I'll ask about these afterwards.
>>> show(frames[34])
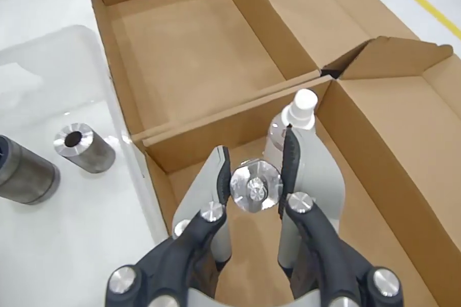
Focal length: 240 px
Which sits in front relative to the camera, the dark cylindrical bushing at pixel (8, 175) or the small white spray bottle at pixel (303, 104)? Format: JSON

{"estimate": "small white spray bottle"}

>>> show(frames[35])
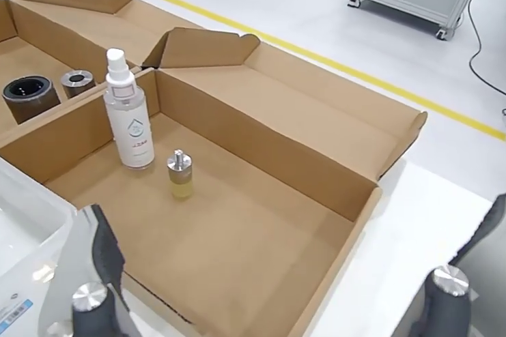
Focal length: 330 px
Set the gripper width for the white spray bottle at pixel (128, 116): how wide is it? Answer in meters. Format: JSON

{"estimate_m": 0.040}

